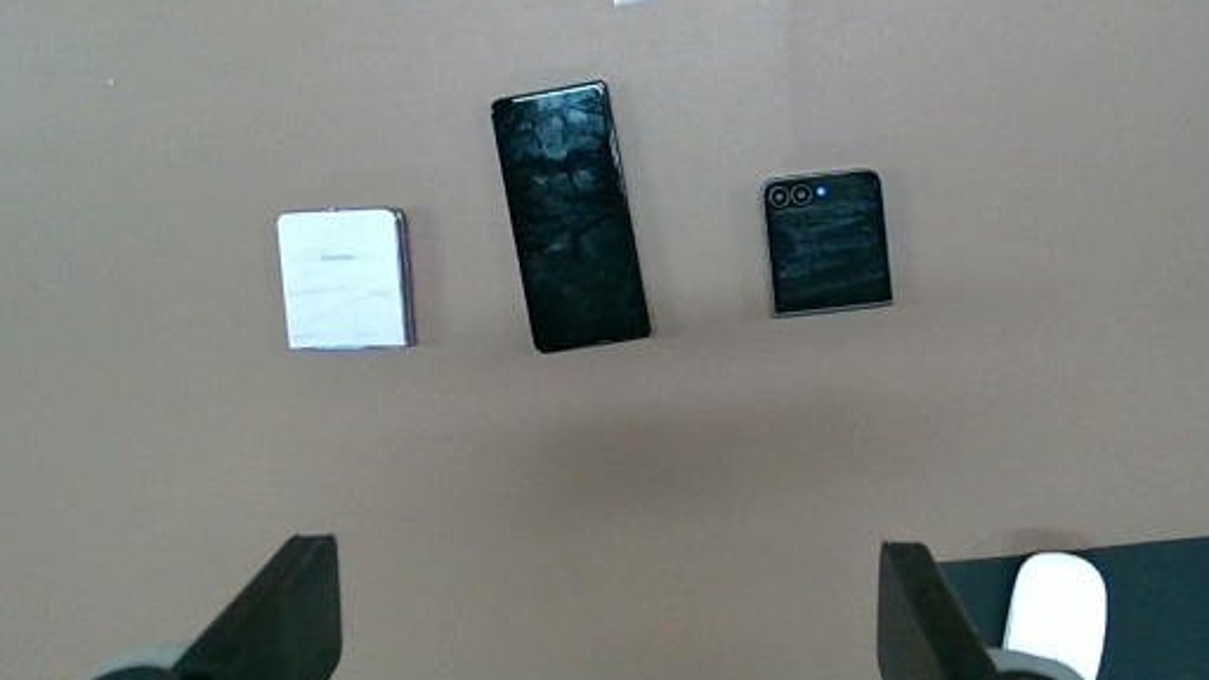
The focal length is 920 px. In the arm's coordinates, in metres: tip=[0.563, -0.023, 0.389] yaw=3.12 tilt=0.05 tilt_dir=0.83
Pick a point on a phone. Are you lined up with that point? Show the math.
Phone: pixel (558, 145)
Spot straight below the gripper: (674, 236)
Gap right in the picture ≈ -0.067 m
Gap up in the picture ≈ 0.057 m
Picture right, in the arm's axes = (cos(yaw), sin(yaw)) = (cos(3.12), sin(3.12)) = (-1.000, 0.022)
Picture up, in the arm's axes = (-sin(yaw), cos(yaw)) = (-0.022, -1.000)
Move = gap right * picture right + gap up * picture up = -0.067 * (-1.000, 0.022) + 0.057 * (-0.022, -1.000) = (0.066, -0.058) m
Goal = tip + move = (0.563, -0.023) + (0.066, -0.058) = (0.629, -0.081) m
Length of the move = sqrt(0.066^2 + (-0.058)^2) = 0.088 m
Lined up (within 0.02 m)? 0.088 >= 0.02, so no
